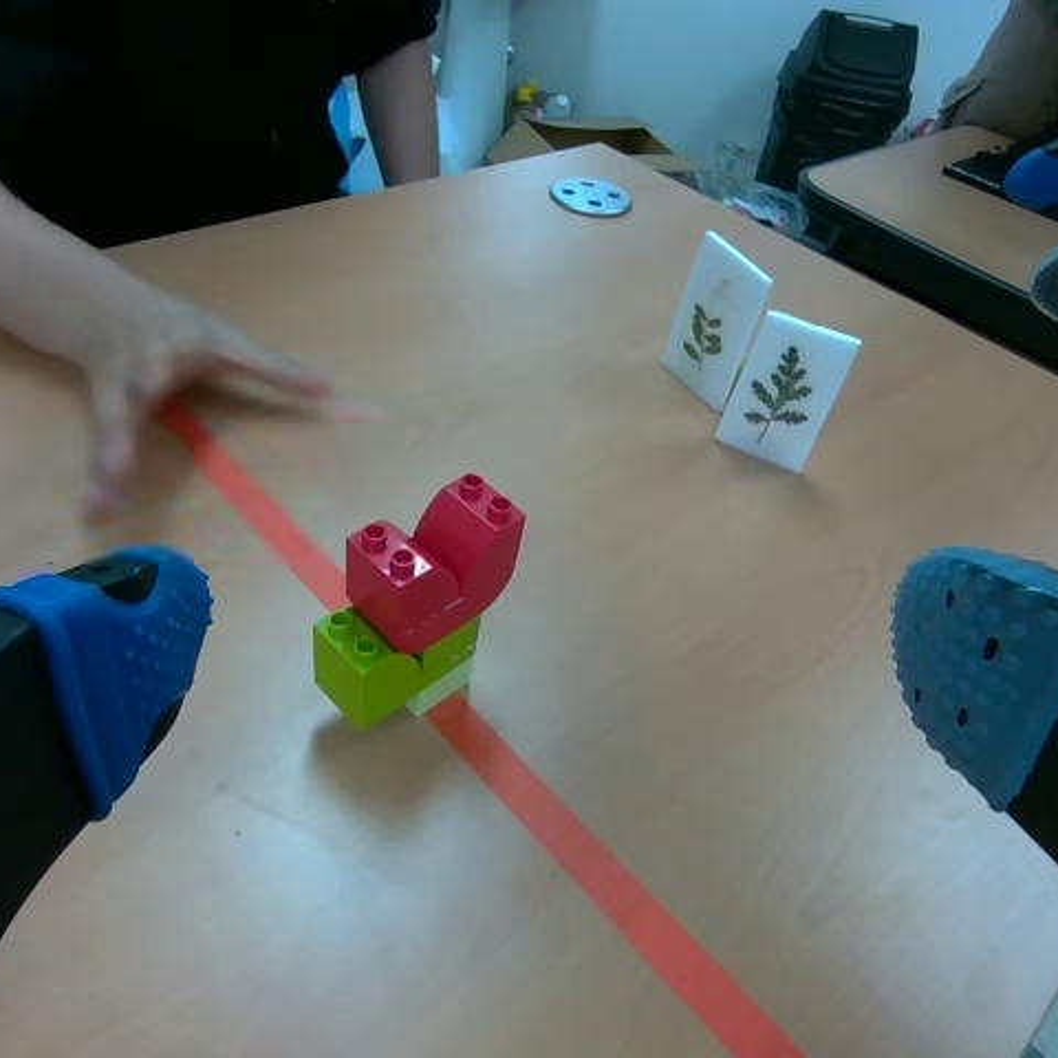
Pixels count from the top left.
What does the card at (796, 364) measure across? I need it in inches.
2 in
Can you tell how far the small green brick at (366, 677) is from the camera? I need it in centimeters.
33 cm
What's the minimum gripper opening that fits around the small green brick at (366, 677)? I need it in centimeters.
5 cm
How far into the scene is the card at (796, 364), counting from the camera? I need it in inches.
20 in
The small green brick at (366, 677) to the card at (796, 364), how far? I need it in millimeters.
324 mm
